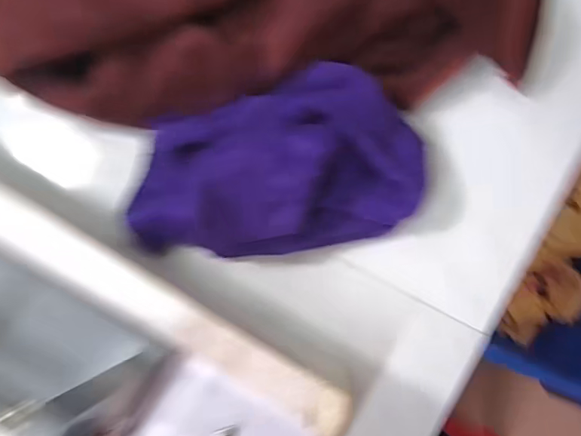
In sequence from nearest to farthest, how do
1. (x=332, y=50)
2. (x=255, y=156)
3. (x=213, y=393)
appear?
1. (x=213, y=393)
2. (x=255, y=156)
3. (x=332, y=50)

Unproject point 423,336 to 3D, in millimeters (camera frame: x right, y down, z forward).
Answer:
(80, 71, 270)

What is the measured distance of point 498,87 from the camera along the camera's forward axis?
279mm

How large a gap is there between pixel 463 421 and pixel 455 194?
2.870 feet

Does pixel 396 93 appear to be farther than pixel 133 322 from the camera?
Yes

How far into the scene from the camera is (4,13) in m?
0.24

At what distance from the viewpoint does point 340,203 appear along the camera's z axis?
24.8cm

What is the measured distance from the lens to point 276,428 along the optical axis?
202 millimetres

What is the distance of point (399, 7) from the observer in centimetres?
25.4

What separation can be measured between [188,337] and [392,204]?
0.13 metres

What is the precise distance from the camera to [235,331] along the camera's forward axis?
0.21 metres

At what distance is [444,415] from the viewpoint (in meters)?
0.26

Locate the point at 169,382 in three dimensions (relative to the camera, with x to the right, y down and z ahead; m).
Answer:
(-0.055, 0.075, 0.206)

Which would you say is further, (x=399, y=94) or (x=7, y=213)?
(x=399, y=94)

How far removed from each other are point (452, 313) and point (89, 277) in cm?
20.0

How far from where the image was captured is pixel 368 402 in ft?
0.88

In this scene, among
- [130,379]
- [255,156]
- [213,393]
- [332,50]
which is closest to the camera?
[130,379]

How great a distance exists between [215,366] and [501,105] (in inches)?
8.73

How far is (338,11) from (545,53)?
0.13 m

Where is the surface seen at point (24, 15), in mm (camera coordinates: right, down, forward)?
(-130, -98, 240)

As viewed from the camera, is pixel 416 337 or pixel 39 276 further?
pixel 416 337

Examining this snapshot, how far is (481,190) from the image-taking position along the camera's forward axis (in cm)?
28.0
